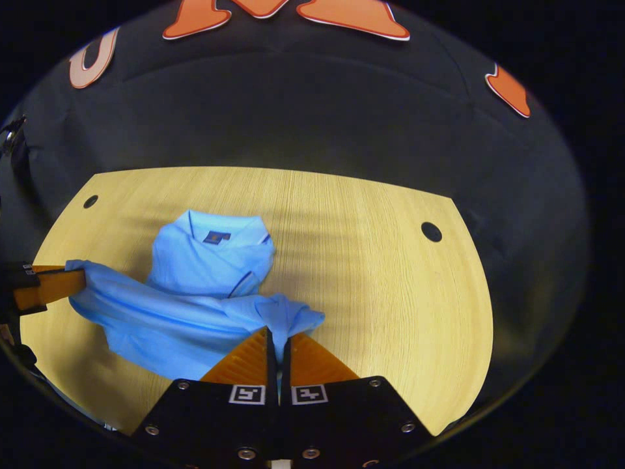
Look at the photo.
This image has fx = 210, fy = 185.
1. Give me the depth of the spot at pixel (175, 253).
roughly 27.7 centimeters
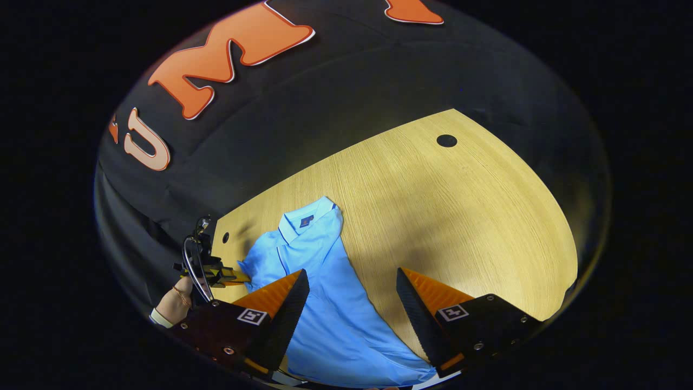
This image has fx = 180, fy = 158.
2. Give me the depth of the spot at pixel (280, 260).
roughly 39.1 centimeters
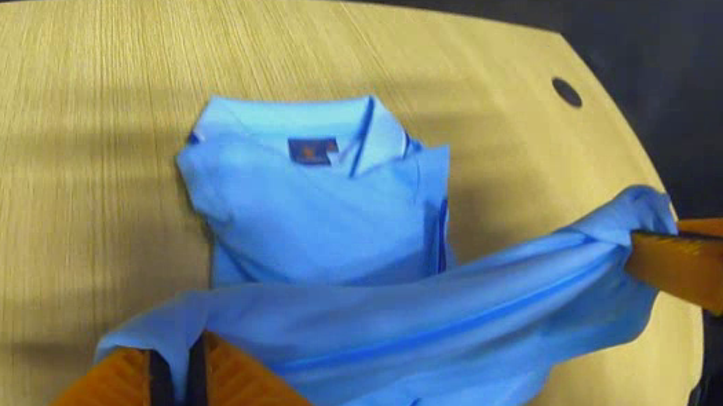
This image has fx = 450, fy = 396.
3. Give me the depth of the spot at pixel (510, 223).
roughly 40.5 centimeters
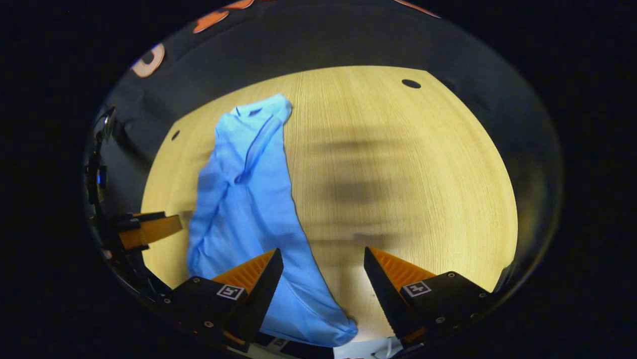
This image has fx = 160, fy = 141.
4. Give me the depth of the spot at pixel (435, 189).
roughly 19.3 centimeters
